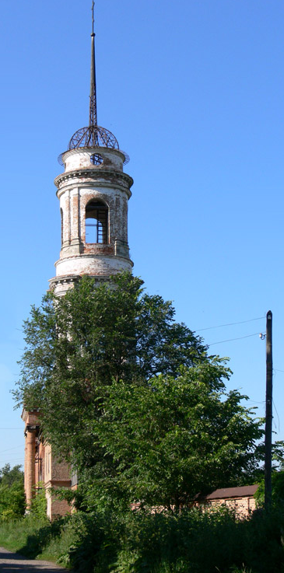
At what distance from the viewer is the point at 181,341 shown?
33.2 metres

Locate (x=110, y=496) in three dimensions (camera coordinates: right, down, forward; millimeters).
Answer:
(-1073, 7244, 25400)

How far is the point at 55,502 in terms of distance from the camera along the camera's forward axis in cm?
3659

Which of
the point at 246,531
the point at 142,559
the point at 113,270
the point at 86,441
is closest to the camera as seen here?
the point at 246,531

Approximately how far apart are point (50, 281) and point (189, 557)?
26.8m

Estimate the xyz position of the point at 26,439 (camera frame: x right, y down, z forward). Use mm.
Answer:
(-7634, 10161, 48828)

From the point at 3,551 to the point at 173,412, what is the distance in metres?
12.5

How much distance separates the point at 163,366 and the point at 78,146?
15742 mm

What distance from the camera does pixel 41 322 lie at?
32.8 metres

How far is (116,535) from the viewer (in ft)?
62.0

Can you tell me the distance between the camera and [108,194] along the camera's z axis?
40.6 meters

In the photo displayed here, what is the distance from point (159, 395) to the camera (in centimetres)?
2409

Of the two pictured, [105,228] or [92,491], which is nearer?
[92,491]

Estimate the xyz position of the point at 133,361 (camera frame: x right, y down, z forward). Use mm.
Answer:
(-374, 3295, 32178)

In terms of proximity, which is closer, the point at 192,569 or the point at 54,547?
the point at 192,569

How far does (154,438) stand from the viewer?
24.1 m

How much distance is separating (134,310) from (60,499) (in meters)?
8.65

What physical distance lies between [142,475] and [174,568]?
8088 mm

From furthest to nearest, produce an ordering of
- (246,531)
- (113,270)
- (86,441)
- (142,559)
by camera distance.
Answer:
(113,270) > (86,441) > (142,559) > (246,531)

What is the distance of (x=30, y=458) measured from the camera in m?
47.6

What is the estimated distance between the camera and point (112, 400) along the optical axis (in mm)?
26846

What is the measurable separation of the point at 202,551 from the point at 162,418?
9.68m

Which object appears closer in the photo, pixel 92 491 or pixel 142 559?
pixel 142 559
